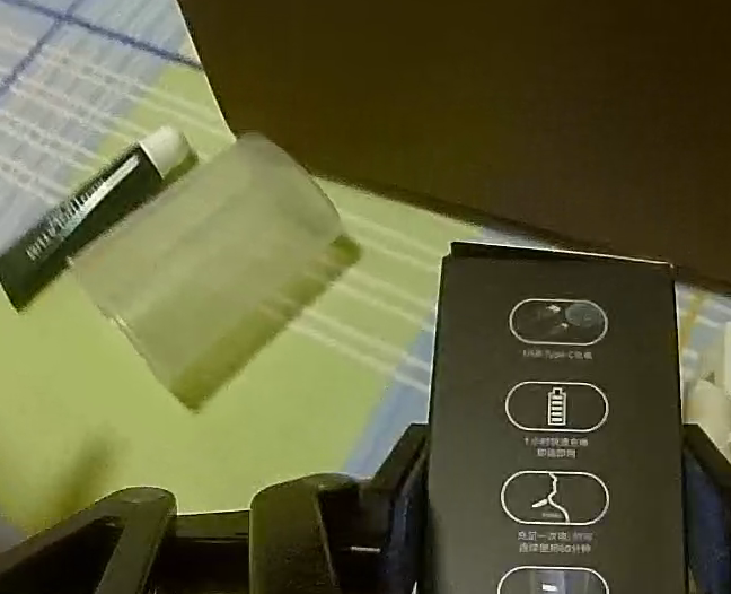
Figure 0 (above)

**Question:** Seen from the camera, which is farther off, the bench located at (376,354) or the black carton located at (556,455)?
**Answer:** the bench

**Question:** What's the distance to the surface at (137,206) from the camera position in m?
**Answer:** approx. 0.288 m

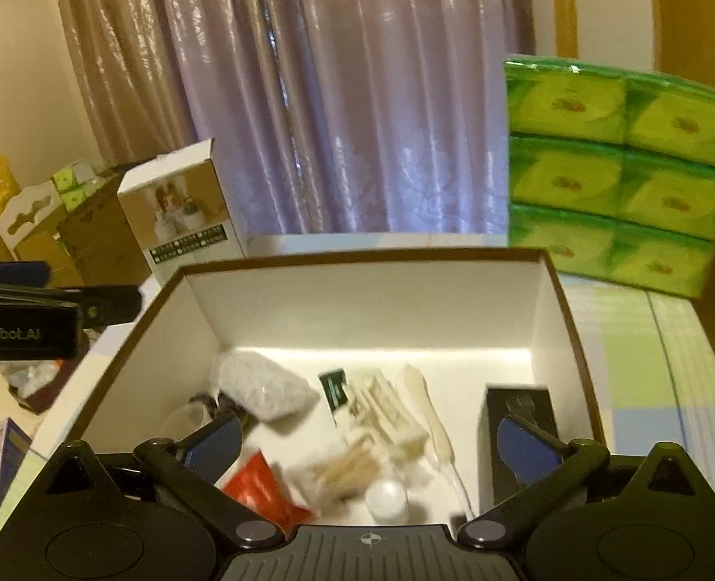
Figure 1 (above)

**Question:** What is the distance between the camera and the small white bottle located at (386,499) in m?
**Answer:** approx. 0.224 m

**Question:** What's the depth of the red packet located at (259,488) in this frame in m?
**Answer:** approx. 0.260 m

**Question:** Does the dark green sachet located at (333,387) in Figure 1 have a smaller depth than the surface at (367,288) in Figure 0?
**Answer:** no

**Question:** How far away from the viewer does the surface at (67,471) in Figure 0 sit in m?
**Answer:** approx. 0.245 m

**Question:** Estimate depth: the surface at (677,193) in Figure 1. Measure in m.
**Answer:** approx. 0.306 m

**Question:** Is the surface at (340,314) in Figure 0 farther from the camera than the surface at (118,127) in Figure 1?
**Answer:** no

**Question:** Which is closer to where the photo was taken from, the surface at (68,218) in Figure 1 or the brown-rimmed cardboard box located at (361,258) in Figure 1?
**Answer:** the brown-rimmed cardboard box located at (361,258) in Figure 1

